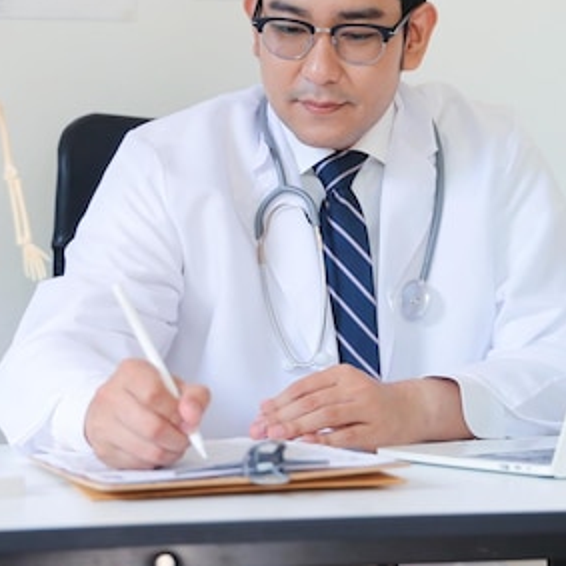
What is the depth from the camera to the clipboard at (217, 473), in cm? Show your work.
Edge pixels: (54, 476), (389, 459)
Real size parallel to the image plane ≈ 29.3 cm
Size in pixels = sqrt((389 - 54)^2 + (476 - 459)^2) = 335 px
Focal length ≈ 1610 px
Depth = focal length * real size / size in pixels = 1610 * 29.3 / 335 = 140.8 cm
